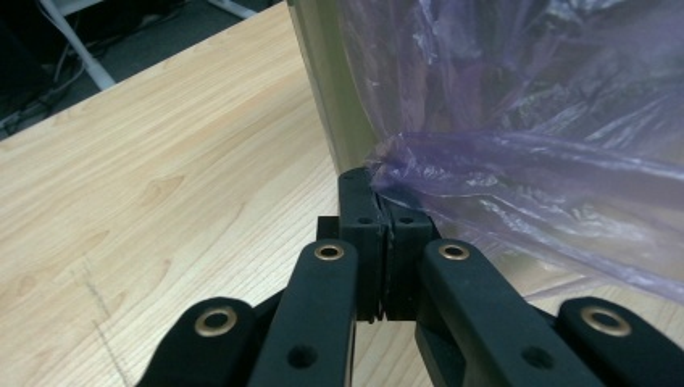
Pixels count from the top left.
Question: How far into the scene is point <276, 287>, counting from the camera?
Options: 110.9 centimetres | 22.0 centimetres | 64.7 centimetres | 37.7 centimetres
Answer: 22.0 centimetres

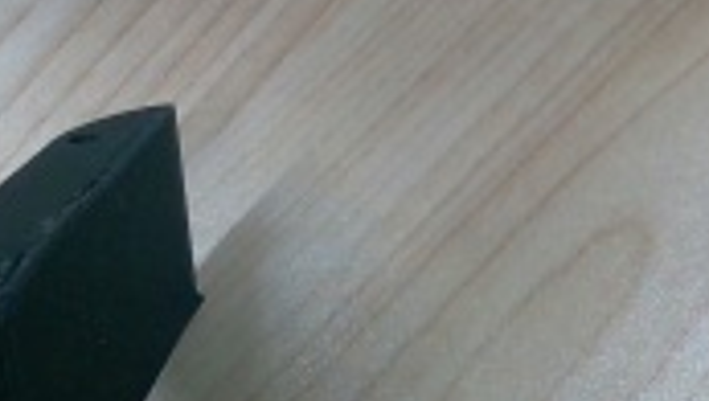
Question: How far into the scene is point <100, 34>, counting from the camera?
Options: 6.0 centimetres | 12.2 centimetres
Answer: 12.2 centimetres

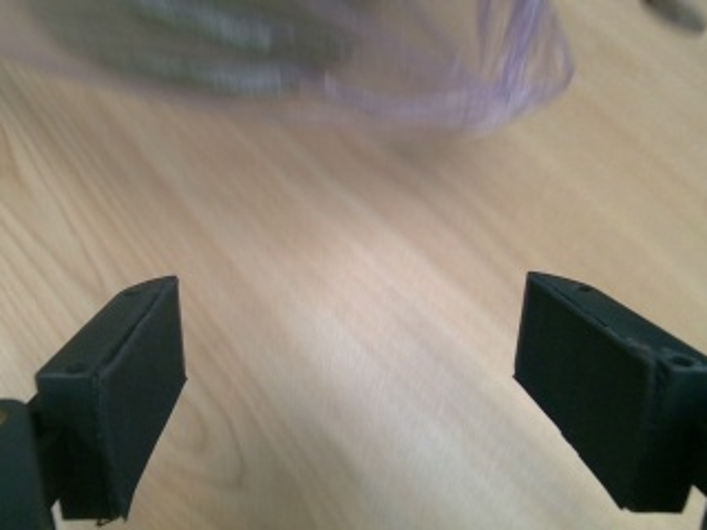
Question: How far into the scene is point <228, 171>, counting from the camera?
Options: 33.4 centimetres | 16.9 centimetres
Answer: 16.9 centimetres

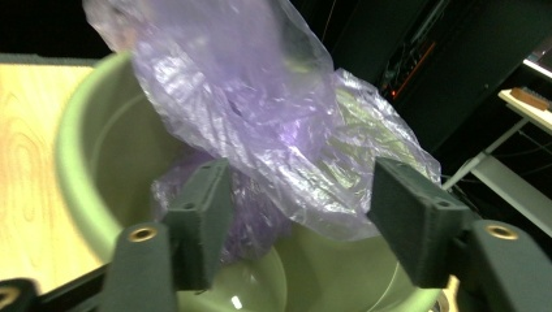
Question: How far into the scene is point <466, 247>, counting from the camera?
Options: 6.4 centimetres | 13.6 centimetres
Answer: 6.4 centimetres

